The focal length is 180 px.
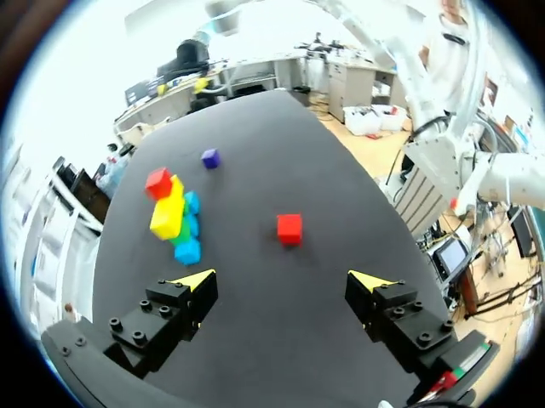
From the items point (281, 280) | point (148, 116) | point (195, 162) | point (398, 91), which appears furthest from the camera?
point (148, 116)

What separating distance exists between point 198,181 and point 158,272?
20.9cm

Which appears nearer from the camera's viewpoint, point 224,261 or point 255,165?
point 224,261

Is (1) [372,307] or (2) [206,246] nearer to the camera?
(1) [372,307]

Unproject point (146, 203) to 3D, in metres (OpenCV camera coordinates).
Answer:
(-0.322, -0.011, 0.344)

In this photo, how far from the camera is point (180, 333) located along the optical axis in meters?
0.057

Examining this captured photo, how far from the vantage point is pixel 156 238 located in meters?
0.283

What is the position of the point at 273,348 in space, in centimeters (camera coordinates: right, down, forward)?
(-0.9, 17.7, 17.4)

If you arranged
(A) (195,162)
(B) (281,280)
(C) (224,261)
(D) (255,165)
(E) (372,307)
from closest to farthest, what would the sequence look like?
(E) (372,307), (B) (281,280), (C) (224,261), (D) (255,165), (A) (195,162)

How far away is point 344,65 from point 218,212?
194.4 centimetres

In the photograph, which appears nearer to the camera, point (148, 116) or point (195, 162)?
point (195, 162)

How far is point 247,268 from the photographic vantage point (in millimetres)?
242

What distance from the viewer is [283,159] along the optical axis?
14.72 inches

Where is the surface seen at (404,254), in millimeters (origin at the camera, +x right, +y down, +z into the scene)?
(192, 72, 223)

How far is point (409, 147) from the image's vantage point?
0.431m

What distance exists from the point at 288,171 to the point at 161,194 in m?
0.235

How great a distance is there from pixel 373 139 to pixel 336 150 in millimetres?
1708

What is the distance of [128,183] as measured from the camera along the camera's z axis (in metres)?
0.410

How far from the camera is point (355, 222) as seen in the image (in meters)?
0.269

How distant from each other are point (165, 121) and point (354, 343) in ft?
7.439

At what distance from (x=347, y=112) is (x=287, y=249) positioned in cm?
193.7

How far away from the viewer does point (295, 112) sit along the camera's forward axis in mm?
513

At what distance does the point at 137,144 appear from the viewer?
1475 mm
